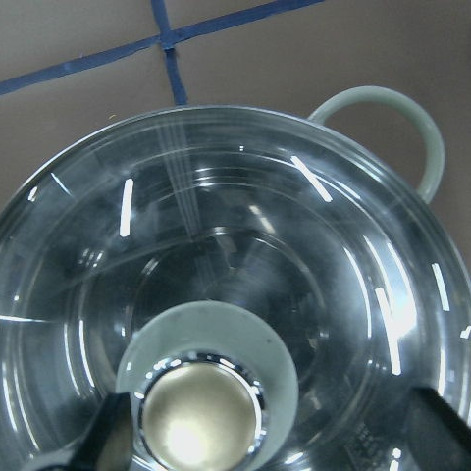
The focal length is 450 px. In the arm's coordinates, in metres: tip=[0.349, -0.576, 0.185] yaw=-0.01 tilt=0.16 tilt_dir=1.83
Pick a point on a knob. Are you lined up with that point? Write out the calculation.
Knob: at (201, 413)
Where the gripper would land: (267, 403)
Error right in the image ≈ -0.022 m
Error up in the image ≈ 0.000 m
Image right, in the arm's axes = (cos(yaw), sin(yaw)) = (cos(-0.01), sin(-0.01)) = (1.000, -0.010)
Image up, in the arm's axes = (-sin(yaw), cos(yaw)) = (0.010, 1.000)
Move = error right × image right + error up × image up = -0.022 × (1.000, -0.010) + 0.000 × (0.010, 1.000) = (-0.022, 0.000) m
New position = tip + move = (0.349, -0.576) + (-0.022, 0.000) = (0.327, -0.576) m
Length of the move = √((-0.022)² + 0.000²) = 0.022 m
Lined up (within 0.02 m)? 0.022 ≥ 0.02, so no
